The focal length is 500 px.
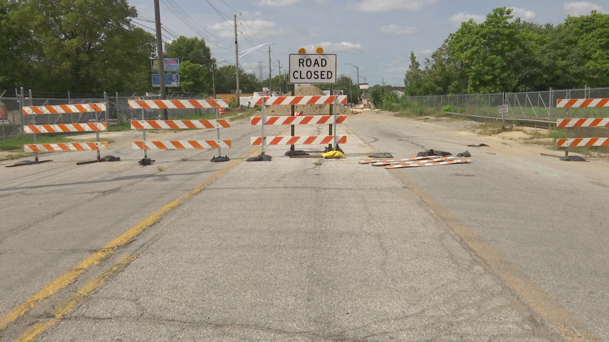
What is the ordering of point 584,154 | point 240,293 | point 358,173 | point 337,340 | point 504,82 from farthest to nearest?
point 504,82 → point 584,154 → point 358,173 → point 240,293 → point 337,340

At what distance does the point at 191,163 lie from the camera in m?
13.3

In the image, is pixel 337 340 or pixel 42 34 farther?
pixel 42 34

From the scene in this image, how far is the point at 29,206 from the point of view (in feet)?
27.1

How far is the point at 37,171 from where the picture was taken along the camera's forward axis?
1286cm

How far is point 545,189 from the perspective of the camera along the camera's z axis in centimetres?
927

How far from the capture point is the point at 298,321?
3.77 m

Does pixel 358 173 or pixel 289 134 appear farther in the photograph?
pixel 289 134

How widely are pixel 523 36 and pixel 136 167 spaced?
190 ft

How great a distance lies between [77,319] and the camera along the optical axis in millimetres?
3832

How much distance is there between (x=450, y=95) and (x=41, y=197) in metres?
47.8

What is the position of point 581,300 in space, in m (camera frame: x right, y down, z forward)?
(2.28, 1.07, 4.13)

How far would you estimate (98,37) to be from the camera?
1914 inches

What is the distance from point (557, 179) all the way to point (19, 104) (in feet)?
80.1

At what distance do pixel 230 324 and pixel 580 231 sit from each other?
4.80m

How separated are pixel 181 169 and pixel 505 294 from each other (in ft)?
30.3

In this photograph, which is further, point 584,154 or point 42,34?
point 42,34

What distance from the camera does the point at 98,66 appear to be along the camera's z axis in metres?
48.1

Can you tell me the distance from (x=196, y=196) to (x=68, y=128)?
23.6 ft

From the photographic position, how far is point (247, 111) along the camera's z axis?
250ft

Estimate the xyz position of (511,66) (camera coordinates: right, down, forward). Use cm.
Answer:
(2338, -1186, 5659)

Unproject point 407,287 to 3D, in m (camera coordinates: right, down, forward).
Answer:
(0.91, 1.02, 4.42)

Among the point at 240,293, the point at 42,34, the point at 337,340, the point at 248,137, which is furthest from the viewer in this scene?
the point at 42,34
